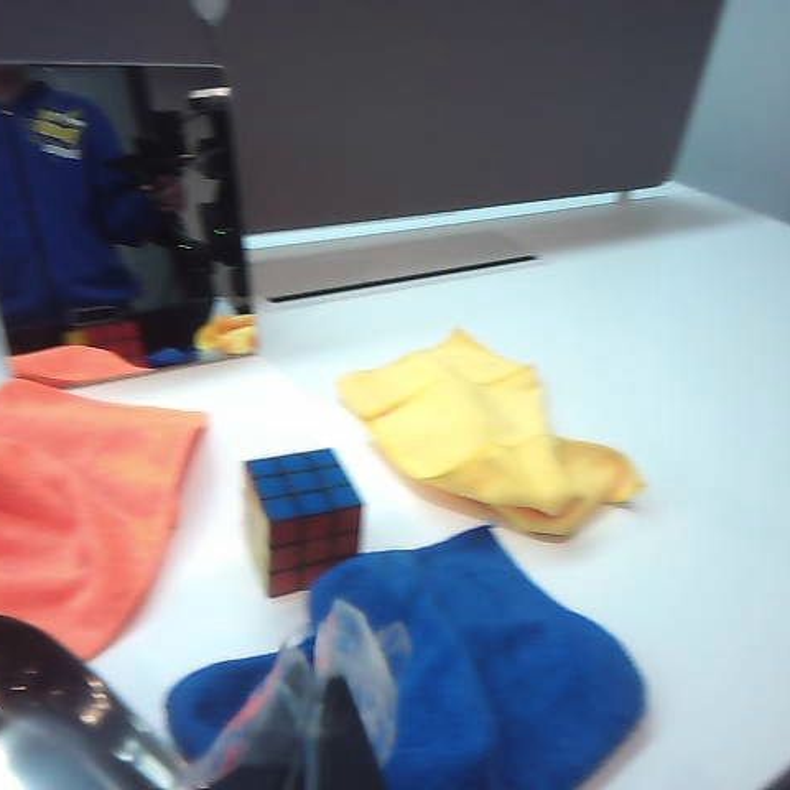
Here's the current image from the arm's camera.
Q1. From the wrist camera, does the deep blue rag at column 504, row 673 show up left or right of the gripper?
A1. Right

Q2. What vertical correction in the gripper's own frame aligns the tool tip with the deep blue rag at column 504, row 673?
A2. Down 23.6 cm

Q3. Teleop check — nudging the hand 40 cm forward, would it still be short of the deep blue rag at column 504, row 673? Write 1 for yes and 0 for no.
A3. 0

